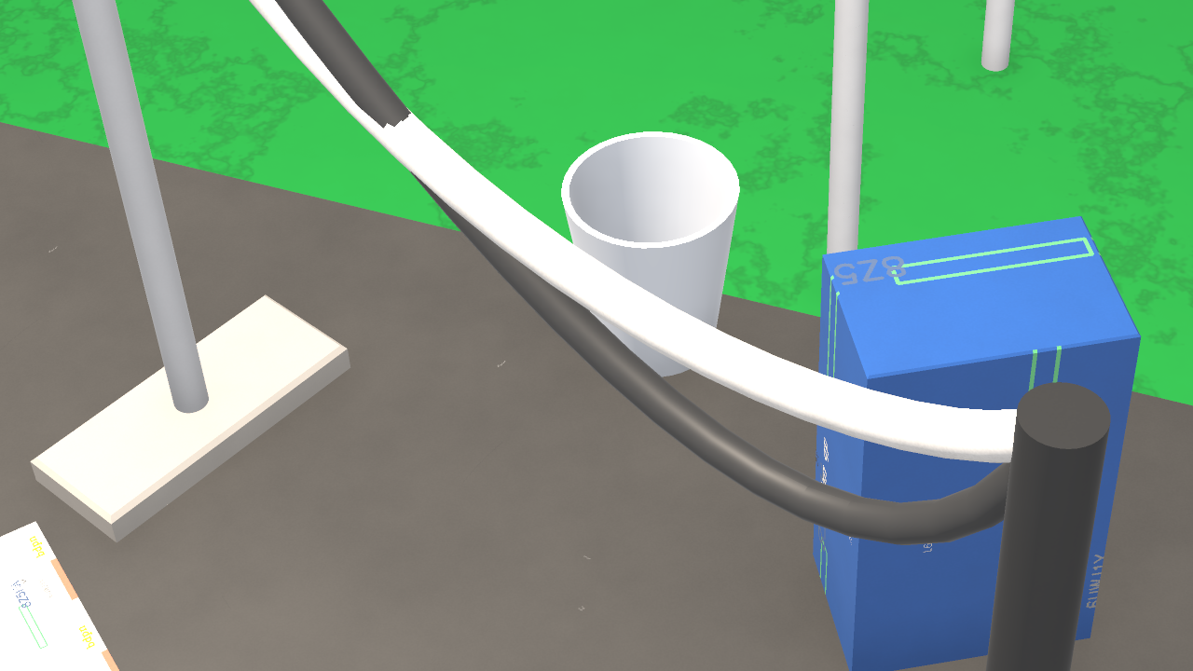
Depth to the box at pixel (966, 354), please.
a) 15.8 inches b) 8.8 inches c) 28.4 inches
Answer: c
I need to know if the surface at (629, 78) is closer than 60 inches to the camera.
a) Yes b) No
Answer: b
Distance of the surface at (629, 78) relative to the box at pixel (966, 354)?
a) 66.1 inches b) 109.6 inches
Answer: a
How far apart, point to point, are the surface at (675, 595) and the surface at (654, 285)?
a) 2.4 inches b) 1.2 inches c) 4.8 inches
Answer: c
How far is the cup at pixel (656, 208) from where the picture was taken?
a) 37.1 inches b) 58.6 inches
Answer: a
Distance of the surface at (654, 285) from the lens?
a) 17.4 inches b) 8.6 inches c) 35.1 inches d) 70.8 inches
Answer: c
